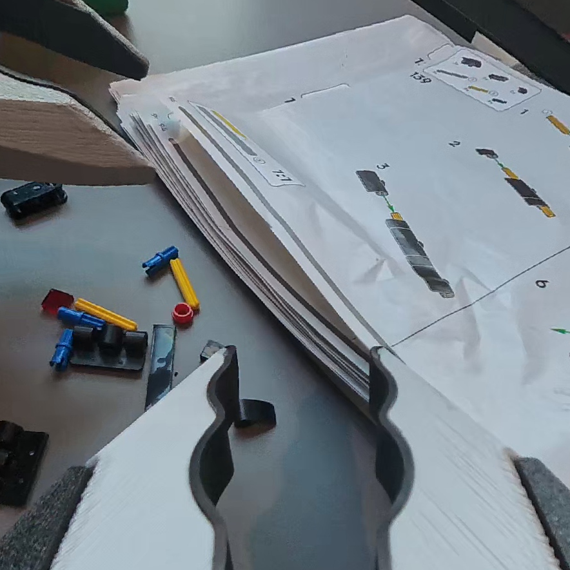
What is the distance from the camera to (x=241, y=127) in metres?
0.247

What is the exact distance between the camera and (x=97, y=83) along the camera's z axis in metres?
0.277

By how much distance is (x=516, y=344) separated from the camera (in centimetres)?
15.8

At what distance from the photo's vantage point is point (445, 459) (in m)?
0.088

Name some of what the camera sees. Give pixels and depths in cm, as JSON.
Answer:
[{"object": "open instruction booklet", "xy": [493, 222], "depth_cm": 20.4}, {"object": "blue pin", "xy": [160, 259], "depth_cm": 20.8}, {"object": "small black assembly", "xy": [108, 347], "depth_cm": 18.3}]

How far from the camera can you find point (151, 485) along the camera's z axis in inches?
3.31
